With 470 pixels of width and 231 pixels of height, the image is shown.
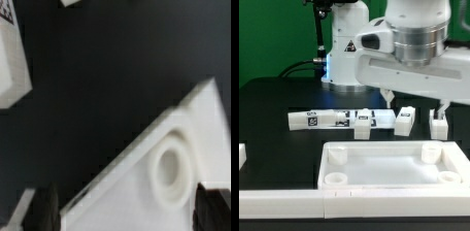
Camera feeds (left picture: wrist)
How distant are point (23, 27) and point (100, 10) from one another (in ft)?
0.272

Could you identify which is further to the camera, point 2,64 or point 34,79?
point 34,79

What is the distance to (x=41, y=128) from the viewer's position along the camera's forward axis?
0.172m

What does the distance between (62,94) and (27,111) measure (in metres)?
0.040

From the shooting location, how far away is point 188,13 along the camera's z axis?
0.156m

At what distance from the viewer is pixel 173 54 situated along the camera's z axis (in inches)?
6.21

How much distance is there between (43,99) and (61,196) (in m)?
0.060

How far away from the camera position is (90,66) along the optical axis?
166 mm

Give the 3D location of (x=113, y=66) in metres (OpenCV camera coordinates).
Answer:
(-0.003, -0.027, 0.164)

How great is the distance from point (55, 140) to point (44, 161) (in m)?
0.017

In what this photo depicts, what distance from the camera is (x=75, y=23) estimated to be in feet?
0.546

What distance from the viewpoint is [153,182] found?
6.37 inches

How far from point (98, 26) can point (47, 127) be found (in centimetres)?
8.0

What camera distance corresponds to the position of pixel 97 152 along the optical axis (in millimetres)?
167

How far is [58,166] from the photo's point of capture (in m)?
0.171

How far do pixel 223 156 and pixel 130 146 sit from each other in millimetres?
85

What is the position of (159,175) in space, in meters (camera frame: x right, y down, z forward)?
(0.042, 0.034, 0.161)

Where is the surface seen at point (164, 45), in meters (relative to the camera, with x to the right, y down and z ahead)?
(0.046, -0.037, 0.158)

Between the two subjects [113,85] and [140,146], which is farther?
[113,85]

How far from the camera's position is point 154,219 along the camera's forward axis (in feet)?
0.534
